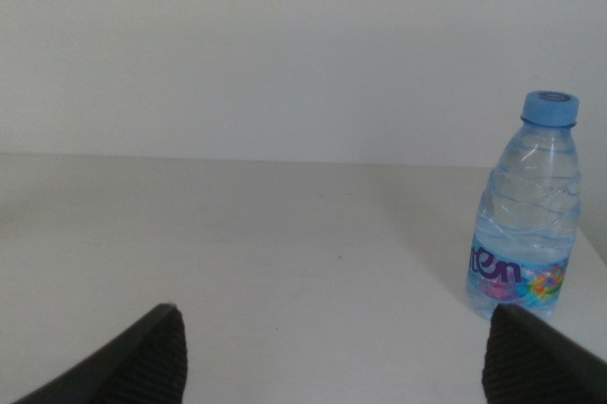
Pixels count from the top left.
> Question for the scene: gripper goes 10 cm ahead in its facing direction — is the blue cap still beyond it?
yes
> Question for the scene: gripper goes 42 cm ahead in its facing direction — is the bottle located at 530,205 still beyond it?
no
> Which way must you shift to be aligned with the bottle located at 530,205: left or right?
right
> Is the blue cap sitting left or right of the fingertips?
right
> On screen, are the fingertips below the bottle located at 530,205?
yes
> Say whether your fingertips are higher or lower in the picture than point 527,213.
lower
